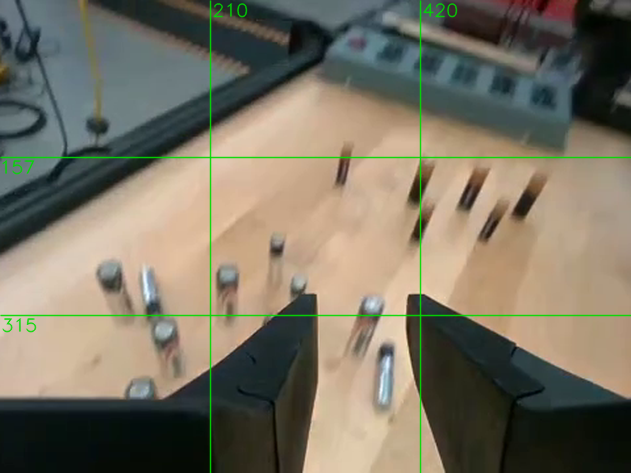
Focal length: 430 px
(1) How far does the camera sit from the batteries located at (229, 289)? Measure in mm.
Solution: I'd estimate 268 mm.
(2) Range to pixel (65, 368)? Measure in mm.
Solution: It's 257 mm away.
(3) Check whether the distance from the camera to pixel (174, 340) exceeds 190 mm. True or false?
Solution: True
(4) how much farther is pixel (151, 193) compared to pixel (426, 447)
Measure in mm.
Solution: The gap is 128 mm.
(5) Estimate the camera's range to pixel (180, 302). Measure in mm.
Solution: Pixel (180, 302) sits about 302 mm away.
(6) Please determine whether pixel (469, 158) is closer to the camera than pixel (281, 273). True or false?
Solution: False
